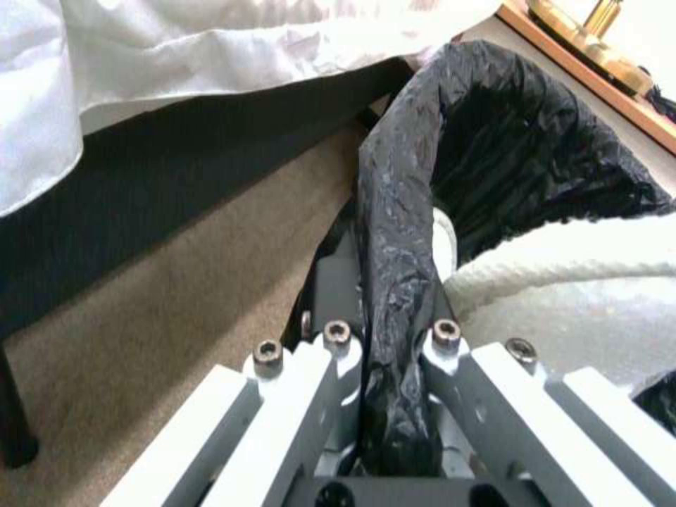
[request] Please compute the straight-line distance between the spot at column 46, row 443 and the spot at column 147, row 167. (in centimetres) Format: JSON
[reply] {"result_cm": 29.0}
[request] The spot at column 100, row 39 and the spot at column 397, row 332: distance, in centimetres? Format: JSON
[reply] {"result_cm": 12.7}
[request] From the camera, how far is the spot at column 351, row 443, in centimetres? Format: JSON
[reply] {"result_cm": 9.4}
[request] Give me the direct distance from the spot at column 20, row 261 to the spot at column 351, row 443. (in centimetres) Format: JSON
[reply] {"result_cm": 25.2}
